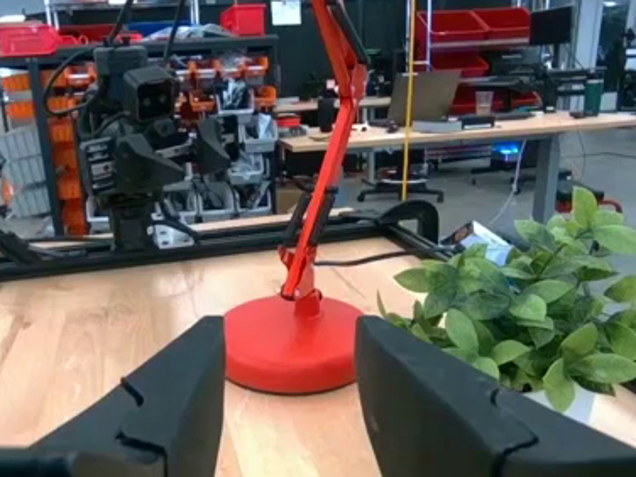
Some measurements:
**Please give distance of the surface at (x=476, y=205) from the surface at (x=217, y=46). Give it in feet.**
7.6 feet or so.

**Compute the norm of the vector from the surface at (x=626, y=83) to the surface at (x=359, y=132). Give it in feet.**
Just about 12.2 feet.

**Is the surface at (x=503, y=332) more than 0.69 feet from where the picture was taken? Yes or no?**
Yes.

**Which one is deeper in the image, the surface at (x=476, y=205) or the surface at (x=626, y=83)?**
Probably the surface at (x=626, y=83).

**What is the Euclidean distance between the surface at (x=535, y=232) and the surface at (x=16, y=169) in feet?**
~9.1 feet

**What's the depth of the surface at (x=535, y=232) in this frame in feet?**
The depth is 1.1 feet.

**how far away is the surface at (x=217, y=46) from the camera in this shot
Give it in feet.**
Maybe 6.8 feet.

